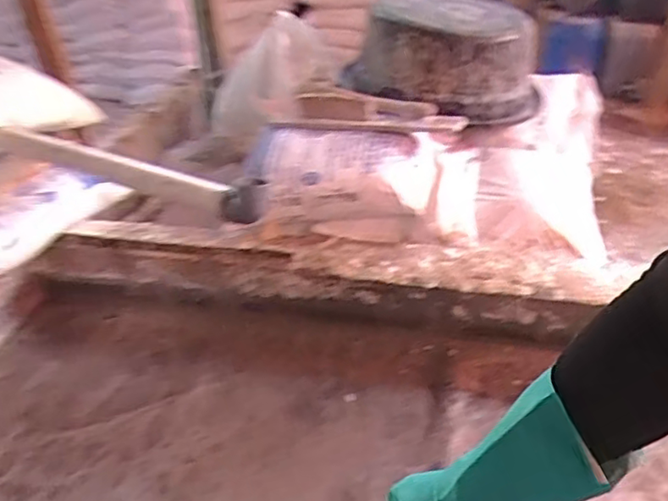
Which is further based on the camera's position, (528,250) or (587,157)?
(587,157)

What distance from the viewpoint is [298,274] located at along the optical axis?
1.572 metres

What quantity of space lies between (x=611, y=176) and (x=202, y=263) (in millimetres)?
1690

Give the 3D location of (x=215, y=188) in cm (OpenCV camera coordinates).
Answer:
(-21.6, -11.4, 114.0)

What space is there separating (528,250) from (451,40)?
24.25 inches

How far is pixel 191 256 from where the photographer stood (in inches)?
64.40

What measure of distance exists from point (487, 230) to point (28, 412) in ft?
4.191

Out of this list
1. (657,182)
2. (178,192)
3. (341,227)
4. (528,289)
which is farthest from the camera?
(657,182)

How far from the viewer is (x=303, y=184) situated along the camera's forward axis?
63.71 inches

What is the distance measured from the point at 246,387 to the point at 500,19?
129.3cm

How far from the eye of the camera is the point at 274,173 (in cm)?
161.9

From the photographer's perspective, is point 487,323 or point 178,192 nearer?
point 178,192

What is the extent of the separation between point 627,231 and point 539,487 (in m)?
1.920

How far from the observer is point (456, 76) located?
1670 millimetres

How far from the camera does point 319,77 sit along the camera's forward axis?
2001mm

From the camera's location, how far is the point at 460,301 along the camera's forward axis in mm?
1512

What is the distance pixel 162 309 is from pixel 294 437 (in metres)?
0.554

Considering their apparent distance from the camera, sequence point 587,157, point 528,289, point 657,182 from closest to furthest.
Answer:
point 528,289 < point 587,157 < point 657,182

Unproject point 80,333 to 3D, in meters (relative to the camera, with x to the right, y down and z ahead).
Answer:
(-0.699, 0.228, 1.738)

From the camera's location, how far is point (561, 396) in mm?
454

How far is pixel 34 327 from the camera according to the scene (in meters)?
1.706

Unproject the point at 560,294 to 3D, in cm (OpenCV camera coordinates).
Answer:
(54.4, 10.5, 144.2)

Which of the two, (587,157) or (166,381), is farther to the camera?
(587,157)
